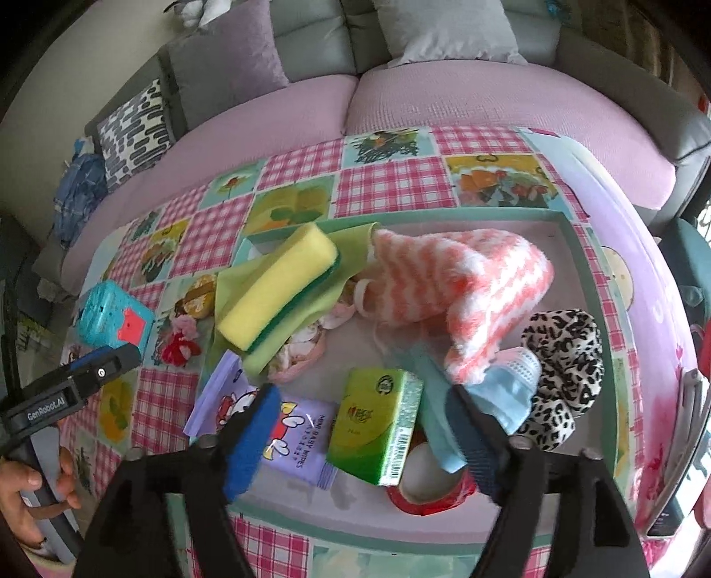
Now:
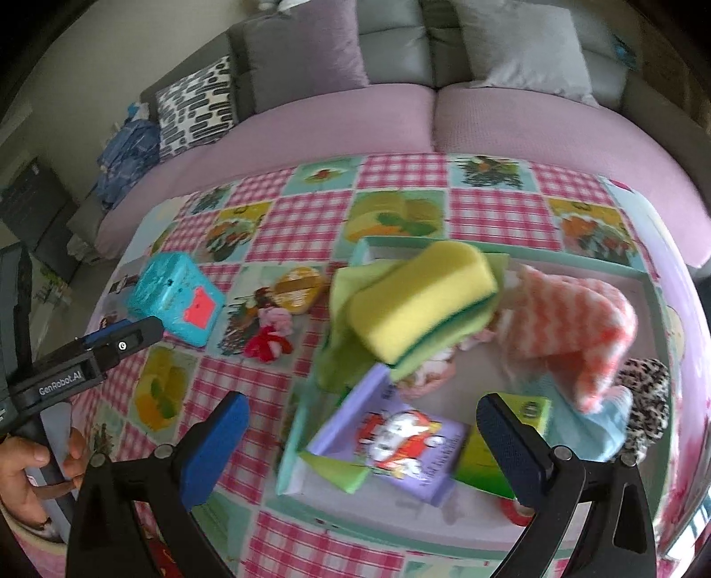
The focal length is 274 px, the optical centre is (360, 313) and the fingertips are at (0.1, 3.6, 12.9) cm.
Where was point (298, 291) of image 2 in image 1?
[200, 297]
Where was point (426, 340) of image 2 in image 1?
[278, 324]
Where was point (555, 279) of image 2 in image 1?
[411, 238]
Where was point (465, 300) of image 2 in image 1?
[302, 278]
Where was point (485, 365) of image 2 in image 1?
[357, 341]
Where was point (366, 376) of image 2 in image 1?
[220, 363]
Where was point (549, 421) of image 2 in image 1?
[411, 395]
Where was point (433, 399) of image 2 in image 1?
[312, 382]
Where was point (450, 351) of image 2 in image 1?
[311, 331]
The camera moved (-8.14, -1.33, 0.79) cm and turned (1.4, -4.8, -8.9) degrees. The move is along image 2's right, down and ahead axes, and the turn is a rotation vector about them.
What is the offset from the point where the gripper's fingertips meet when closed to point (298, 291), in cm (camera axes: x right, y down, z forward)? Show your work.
Same point in image 1: (200, 297)
Lens distortion: too large to triangulate
Estimated depth ≈ 25.0 cm
Right of the camera = (x - centre x) * depth / focal length = (298 - 360) * 25.0 / 274 = -5.7 cm
Down from the camera = (y - centre y) * depth / focal length = (291 - 313) * 25.0 / 274 = -2.0 cm
From the fingertips = (right, down, depth) - fingertips = (-5.7, -2.0, 25.0) - (0.1, 3.6, 12.9) = (-5.8, -5.6, 12.1) cm
Between the fingers? no
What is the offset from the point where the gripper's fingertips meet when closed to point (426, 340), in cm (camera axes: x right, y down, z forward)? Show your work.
Same point in image 1: (278, 324)
Lens distortion: small
With the camera's turn undone = (278, 324) rotated by (-1.4, 4.8, 8.9) degrees = (301, 320)
Disparity in x = 301 - 426 = -125 px
Pixels from centre = 301 - 360 = -59 px
Depth = (focal length * move right - pixels from centre * move ahead) / disparity = (274 * (-8.14) - (-59) * 0.79) / (-125) = (-2230.36 - (-46.61)) / (-125) = -2183.75 / (-125) = 17.5 cm
Right of the camera = (x - centre x) * depth / focal length = (426 - 360) * 17.5 / 274 = 4.2 cm
Down from the camera = (y - centre y) * depth / focal length = (340 - 313) * 17.5 / 274 = 1.7 cm
From the fingertips = (right, down, depth) - fingertips = (4.2, 1.7, 17.5) - (0.1, 3.6, 12.9) = (4.1, -1.9, 4.6) cm
Between the fingers? no
